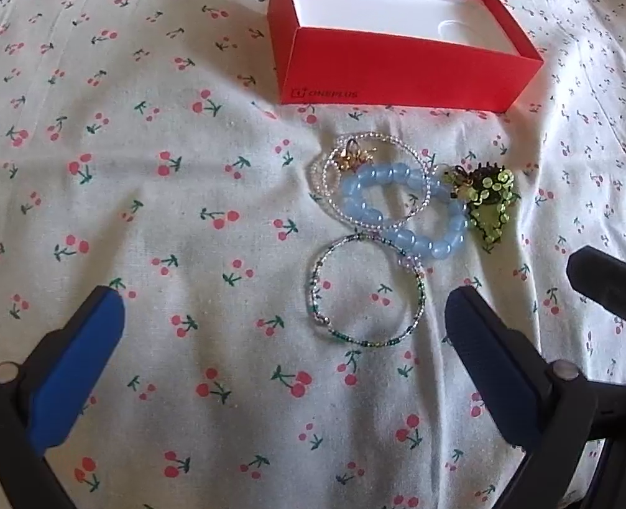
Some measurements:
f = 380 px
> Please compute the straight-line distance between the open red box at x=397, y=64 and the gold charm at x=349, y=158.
6 cm
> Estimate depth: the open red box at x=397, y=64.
19 cm
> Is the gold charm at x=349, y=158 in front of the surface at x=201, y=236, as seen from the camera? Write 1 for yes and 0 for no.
0
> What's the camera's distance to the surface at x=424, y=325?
19 cm
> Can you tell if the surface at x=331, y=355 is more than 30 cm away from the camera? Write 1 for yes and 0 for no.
0
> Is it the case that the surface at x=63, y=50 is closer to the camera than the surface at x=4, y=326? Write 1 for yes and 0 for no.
0
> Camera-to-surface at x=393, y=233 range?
21 cm
